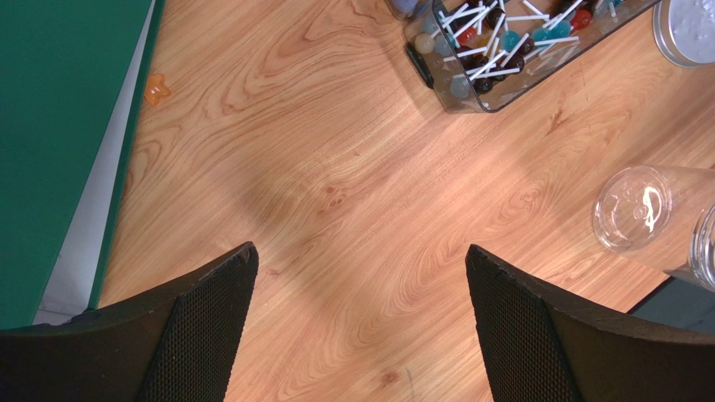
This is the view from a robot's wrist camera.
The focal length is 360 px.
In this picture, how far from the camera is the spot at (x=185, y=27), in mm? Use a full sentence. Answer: Along the camera's viewing axis, the spot at (x=185, y=27) is 241 millimeters out.
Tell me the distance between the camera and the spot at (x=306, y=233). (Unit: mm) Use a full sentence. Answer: The camera is separated from the spot at (x=306, y=233) by 283 millimeters.
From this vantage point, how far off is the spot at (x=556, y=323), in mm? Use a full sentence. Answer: The spot at (x=556, y=323) lies at roughly 79 millimeters from the camera.
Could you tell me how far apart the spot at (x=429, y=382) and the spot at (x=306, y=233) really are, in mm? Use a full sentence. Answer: The direct distance between the spot at (x=429, y=382) and the spot at (x=306, y=233) works out to 181 millimeters.
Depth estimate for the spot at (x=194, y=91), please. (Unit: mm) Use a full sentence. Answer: The range from the camera to the spot at (x=194, y=91) is 250 millimeters.
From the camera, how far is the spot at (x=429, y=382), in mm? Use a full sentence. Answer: The camera is separated from the spot at (x=429, y=382) by 330 millimeters.
